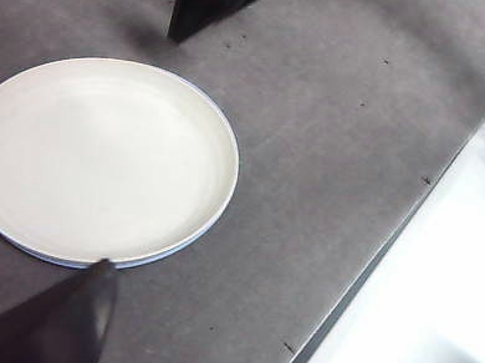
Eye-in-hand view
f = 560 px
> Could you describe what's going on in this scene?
A round, off-white plate with a bluish outer edge sits on a dark grey surface, with nothing on it. Dark gripper fingers reach in from the top and the lower left. Beyond the edge of the surface on the right, there is a bright white area.
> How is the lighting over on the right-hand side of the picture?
It is very bright there, with the white area in the lower right looking washed out.
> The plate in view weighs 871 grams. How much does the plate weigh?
The plate weighs 871 grams.
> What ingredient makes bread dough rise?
Yeast
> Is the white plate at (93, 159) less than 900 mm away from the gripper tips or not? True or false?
True
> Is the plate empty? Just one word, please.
Yes
